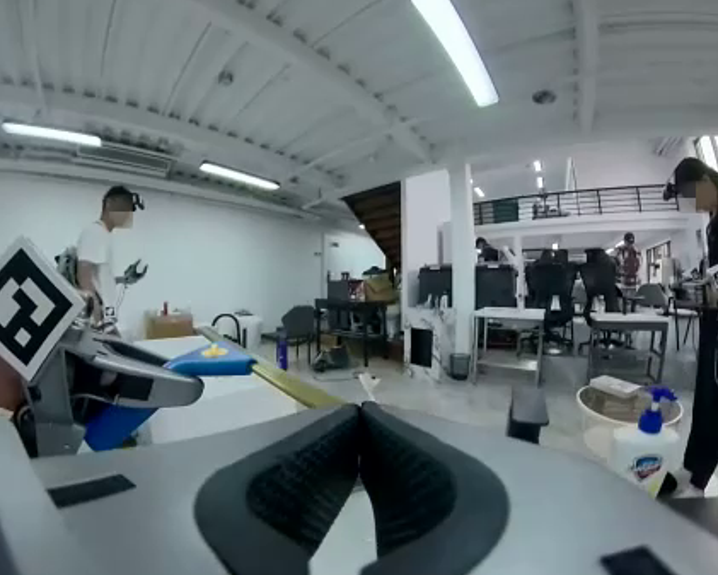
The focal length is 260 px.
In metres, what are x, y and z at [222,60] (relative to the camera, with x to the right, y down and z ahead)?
(-1.219, -2.005, 1.669)

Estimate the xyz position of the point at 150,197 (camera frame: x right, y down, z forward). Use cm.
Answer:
(-363.4, -154.2, 364.0)

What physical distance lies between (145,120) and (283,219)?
353.9 cm

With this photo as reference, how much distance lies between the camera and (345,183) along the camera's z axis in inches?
173.77

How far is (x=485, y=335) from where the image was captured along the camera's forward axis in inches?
118.01

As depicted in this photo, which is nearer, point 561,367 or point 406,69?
point 406,69

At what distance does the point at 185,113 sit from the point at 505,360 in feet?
15.56

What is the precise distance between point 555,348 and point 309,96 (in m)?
4.11

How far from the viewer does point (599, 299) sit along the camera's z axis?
7.480ft

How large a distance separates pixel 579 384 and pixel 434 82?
3557mm

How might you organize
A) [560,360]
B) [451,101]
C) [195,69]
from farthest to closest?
[560,360] → [451,101] → [195,69]

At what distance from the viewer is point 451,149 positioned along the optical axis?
10.404ft

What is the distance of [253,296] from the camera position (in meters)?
5.17

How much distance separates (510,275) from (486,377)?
131.3 cm

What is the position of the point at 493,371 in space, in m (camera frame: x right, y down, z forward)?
(1.769, 1.113, 3.125)

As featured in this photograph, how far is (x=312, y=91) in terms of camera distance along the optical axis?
87.81 inches

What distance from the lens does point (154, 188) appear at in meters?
3.66

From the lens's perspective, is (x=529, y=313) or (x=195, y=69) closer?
(x=195, y=69)

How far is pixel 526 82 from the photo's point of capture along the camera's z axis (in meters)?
1.84

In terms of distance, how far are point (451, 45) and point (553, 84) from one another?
4.777 feet

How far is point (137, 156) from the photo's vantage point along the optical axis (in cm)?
272.4

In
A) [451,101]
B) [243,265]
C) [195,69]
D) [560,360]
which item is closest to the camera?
[195,69]
